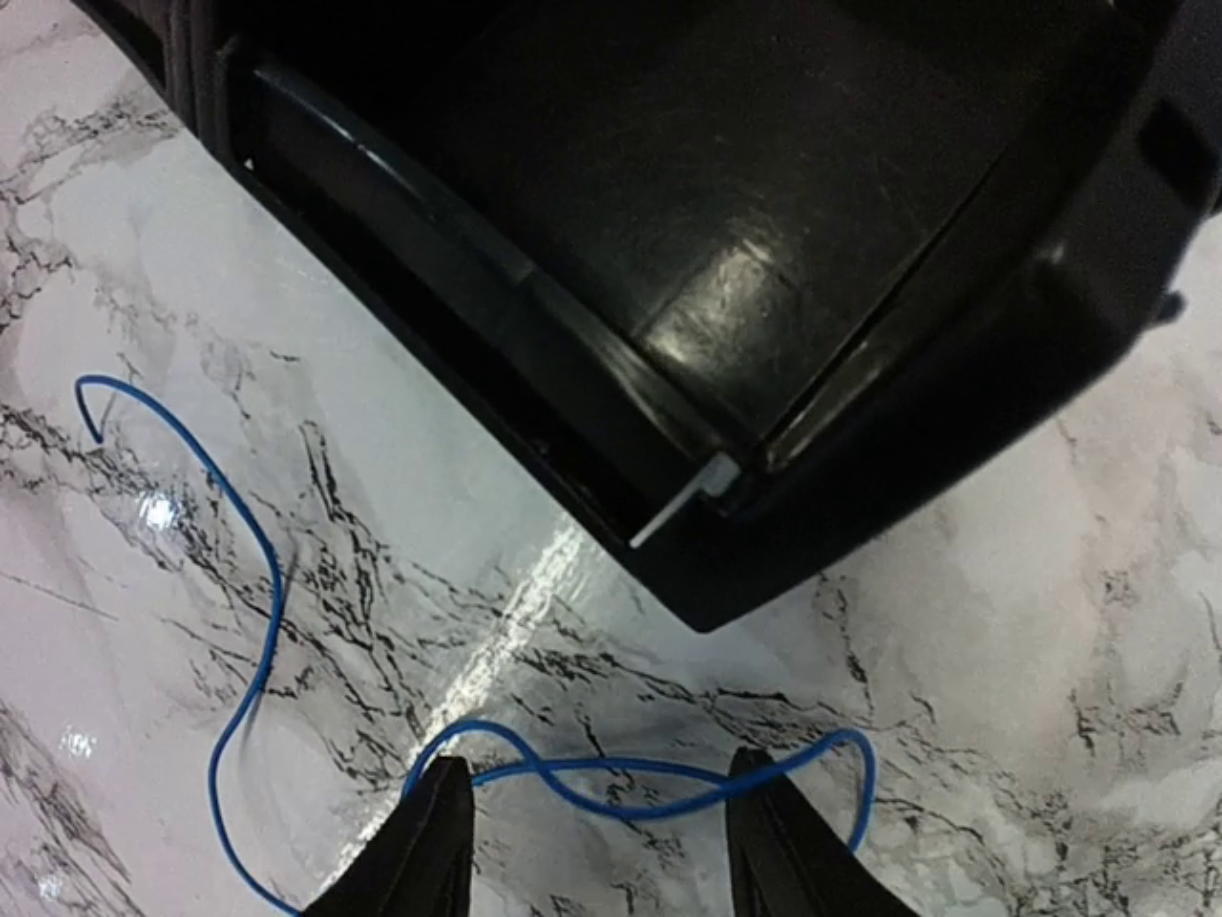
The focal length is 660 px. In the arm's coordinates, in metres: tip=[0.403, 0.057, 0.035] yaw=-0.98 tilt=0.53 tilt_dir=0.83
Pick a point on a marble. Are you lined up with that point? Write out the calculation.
Marble: at (1020, 644)
Where the gripper would land: (616, 742)
Gap right in the image ≈ 0.077 m
Gap up in the image ≈ 0.016 m
Image right, in the arm's axes = (cos(yaw), sin(yaw)) = (cos(-0.98), sin(-0.98)) = (0.557, -0.830)
Image up, in the arm's axes = (-sin(yaw), cos(yaw)) = (0.830, 0.557)
Move = gap right * image right + gap up * image up = 0.077 * (0.557, -0.830) + 0.016 * (0.830, 0.557) = (0.056, -0.055) m
Target = tip + move = (0.403, 0.057) + (0.056, -0.055) = (0.459, 0.002) m
Distance to move = sqrt(0.056^2 + (-0.055)^2) = 0.078 m
Lined up (within 0.02 m)? 0.078 >= 0.02, so no
